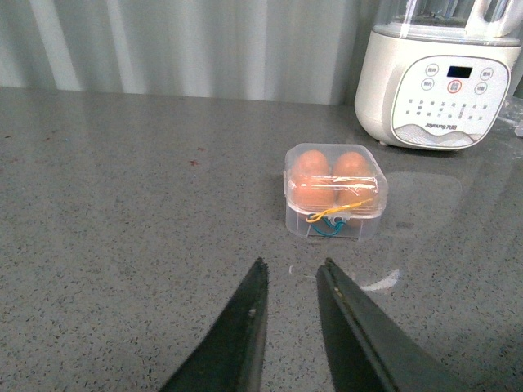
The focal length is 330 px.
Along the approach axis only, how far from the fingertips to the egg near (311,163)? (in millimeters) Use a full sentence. Moving straight along its axis, the tool tip reaches the level of the egg near (311,163) after 241 millimeters.
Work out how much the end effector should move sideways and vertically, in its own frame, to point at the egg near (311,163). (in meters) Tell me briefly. Move 0.045 meters right and 0.069 meters down.
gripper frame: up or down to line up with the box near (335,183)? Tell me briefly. Move the gripper down.
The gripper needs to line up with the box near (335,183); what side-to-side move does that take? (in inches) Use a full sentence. The TCP must translate sideways to align with the box near (335,183), by 2.4 inches right.
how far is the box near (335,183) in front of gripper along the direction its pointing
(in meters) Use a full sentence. To be level with the box near (335,183), the gripper must still advance 0.200 meters.
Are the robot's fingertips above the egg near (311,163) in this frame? No.
